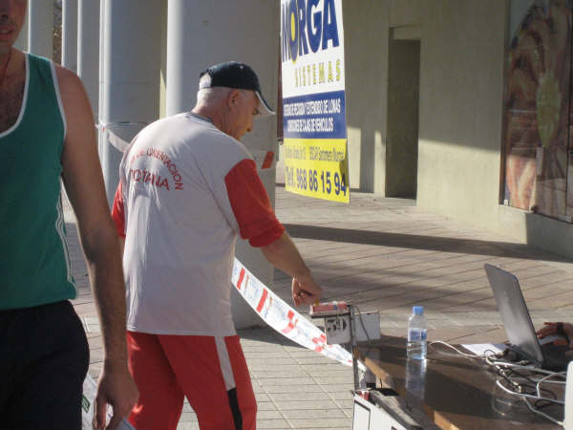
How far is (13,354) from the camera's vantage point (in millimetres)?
2029

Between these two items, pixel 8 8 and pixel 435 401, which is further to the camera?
pixel 435 401

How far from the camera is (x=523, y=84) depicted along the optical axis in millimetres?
11531

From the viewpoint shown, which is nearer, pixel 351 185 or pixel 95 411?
pixel 95 411

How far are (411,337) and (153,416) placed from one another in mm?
987

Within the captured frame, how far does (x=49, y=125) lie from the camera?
2.07 metres

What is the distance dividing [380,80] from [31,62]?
14903 millimetres

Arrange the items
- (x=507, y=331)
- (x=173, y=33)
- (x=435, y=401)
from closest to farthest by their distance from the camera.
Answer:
(x=435, y=401) → (x=507, y=331) → (x=173, y=33)

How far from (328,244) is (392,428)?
795 cm

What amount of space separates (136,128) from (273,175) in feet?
10.3

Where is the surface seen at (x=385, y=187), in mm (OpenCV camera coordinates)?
(1815, -500, 16719)

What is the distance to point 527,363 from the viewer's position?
10.6ft

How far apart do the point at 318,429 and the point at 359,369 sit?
442 millimetres

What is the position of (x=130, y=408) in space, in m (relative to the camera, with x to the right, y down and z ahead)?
(-0.39, 0.48, 2.27)

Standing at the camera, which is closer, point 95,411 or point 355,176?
point 95,411

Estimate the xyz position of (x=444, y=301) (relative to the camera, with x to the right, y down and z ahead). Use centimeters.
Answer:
(135, 74, 775)

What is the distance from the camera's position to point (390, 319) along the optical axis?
23.0 ft

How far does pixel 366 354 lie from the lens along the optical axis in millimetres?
3350

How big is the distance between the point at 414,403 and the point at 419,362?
1.40ft

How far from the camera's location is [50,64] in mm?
2156

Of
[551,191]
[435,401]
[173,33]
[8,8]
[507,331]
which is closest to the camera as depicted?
[8,8]

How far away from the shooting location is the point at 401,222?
13.3m

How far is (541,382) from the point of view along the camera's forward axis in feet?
9.85
